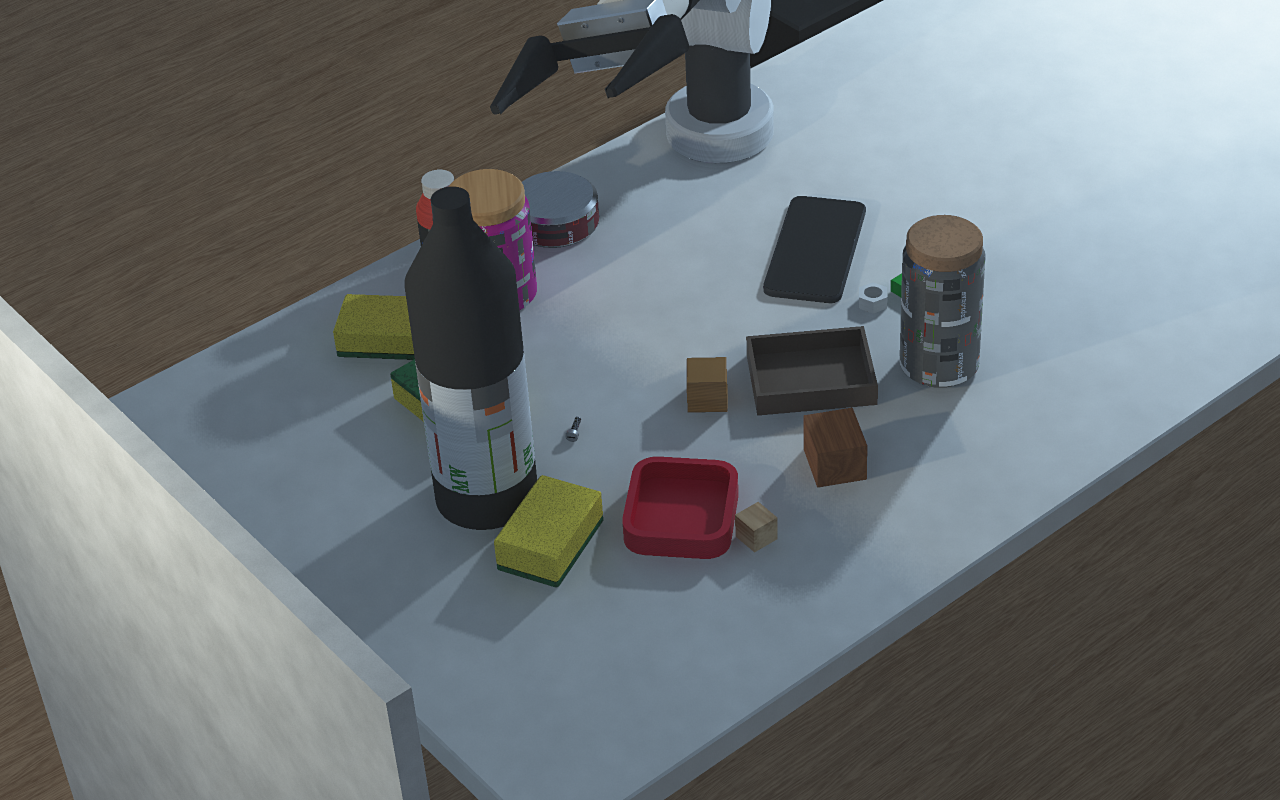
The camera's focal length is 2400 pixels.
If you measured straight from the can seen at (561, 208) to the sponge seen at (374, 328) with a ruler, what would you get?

approx. 23 centimeters

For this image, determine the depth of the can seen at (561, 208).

approx. 229 centimeters

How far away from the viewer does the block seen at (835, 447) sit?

approx. 201 centimeters

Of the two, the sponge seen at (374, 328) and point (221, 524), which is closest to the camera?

point (221, 524)

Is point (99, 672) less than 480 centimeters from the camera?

yes

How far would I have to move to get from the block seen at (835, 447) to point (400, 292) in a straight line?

approx. 48 centimeters

